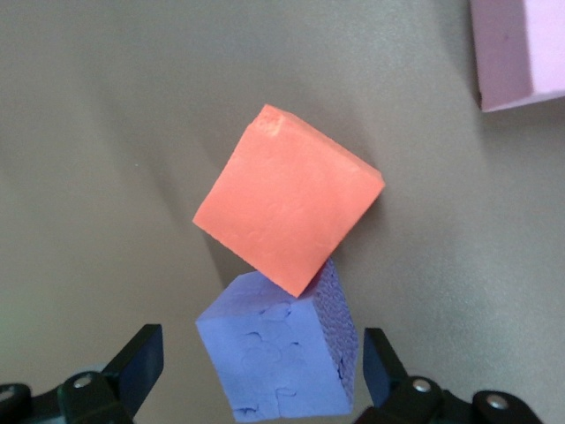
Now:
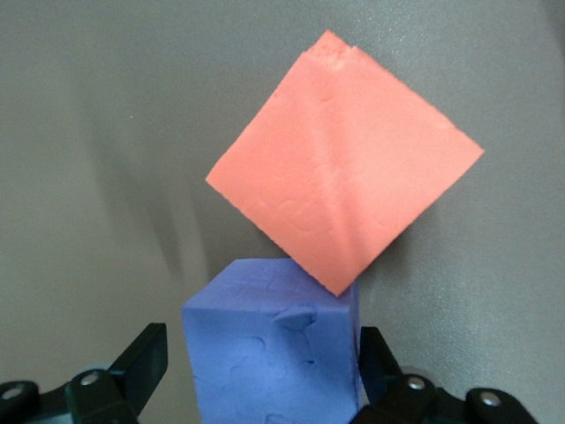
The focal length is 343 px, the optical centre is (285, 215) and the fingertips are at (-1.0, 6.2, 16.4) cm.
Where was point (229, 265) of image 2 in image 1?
[233, 281]
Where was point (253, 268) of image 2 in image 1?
[250, 280]
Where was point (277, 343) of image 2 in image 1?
[269, 334]
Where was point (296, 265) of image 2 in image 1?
[265, 277]
